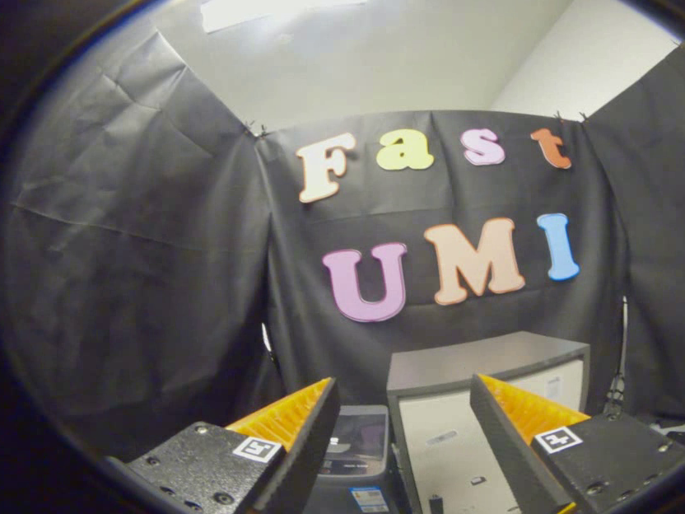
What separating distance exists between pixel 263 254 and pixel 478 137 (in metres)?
0.898

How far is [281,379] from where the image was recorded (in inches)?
30.11

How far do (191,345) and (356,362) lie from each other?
18.12 inches

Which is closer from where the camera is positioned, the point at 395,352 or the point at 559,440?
the point at 559,440

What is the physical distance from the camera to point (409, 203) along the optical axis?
798 mm

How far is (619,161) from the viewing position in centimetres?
62.9

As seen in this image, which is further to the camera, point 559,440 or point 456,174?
point 456,174

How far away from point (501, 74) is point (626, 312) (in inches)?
89.56

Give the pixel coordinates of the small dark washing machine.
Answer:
(358,475)

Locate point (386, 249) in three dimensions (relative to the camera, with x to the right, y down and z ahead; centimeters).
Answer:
(12.6, -2.6, 77.0)

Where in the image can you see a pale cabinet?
(477,446)

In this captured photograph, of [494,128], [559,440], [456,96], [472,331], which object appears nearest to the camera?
[559,440]

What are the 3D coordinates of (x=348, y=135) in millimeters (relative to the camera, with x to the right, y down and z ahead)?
(-1, -511, 907)

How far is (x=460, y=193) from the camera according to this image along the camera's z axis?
30.53 inches

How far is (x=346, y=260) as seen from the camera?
31.15 inches

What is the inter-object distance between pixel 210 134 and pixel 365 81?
1.359 meters

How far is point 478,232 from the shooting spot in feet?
2.402

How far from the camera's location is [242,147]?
3.210 ft

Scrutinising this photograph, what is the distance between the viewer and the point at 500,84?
5.199 ft
